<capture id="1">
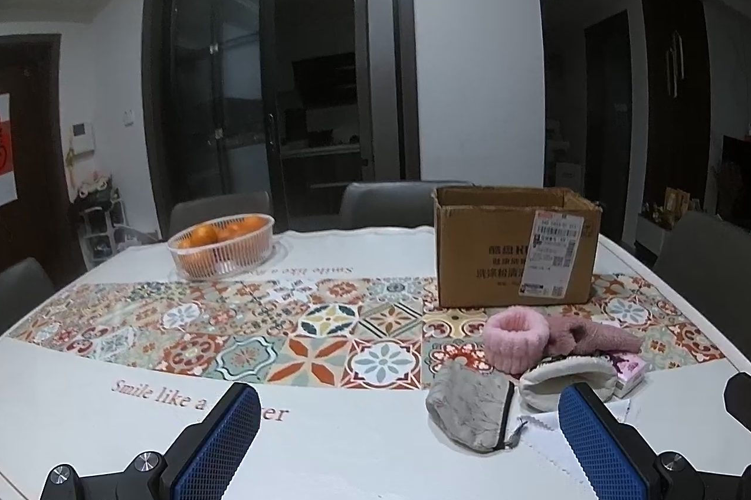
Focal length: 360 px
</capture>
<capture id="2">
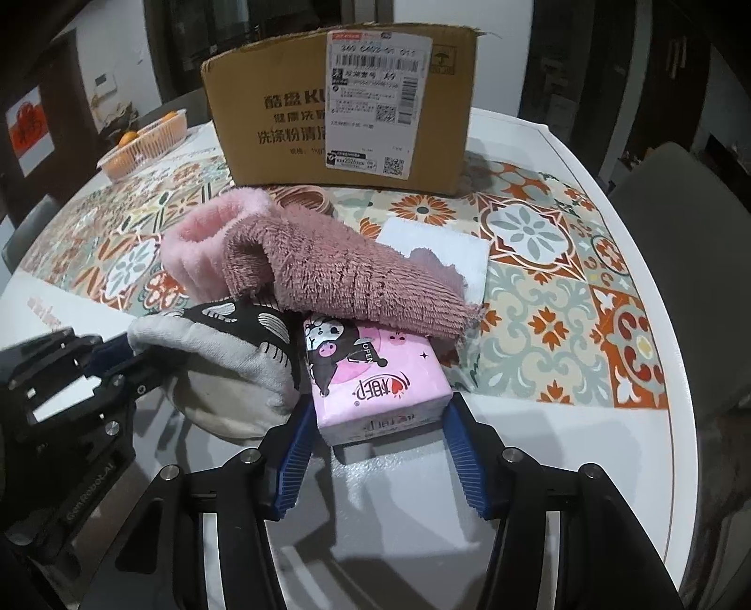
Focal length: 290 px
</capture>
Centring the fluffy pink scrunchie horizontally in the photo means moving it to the right.
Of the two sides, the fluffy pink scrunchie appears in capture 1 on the right.
